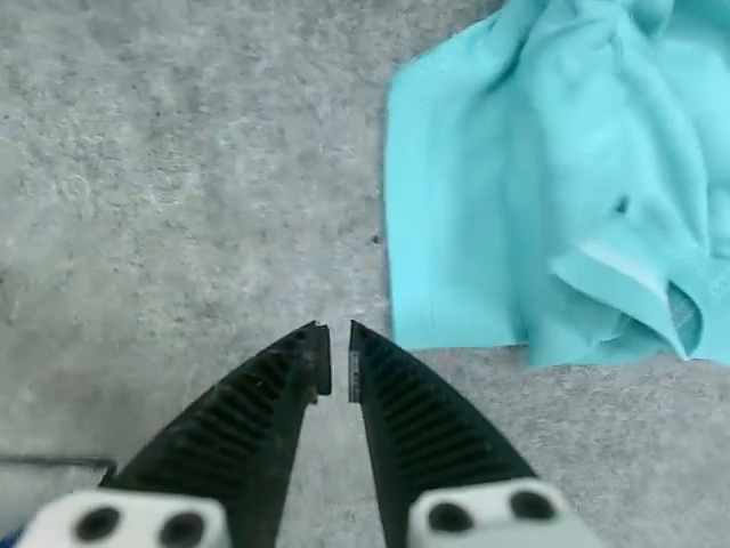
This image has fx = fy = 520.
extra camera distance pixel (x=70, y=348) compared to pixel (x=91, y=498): 4.9 inches
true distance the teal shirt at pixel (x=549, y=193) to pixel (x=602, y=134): 1.0 inches
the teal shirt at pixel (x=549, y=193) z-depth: 7.0 inches
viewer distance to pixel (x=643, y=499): 10.4 inches
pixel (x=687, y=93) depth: 6.8 inches
